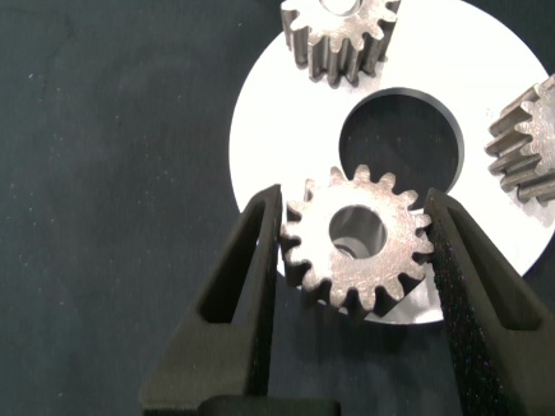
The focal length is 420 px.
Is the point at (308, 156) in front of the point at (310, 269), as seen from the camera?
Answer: No.
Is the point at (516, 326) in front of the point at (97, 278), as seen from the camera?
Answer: Yes.
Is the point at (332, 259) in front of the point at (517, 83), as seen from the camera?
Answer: Yes.
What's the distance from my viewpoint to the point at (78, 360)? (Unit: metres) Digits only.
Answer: 0.171
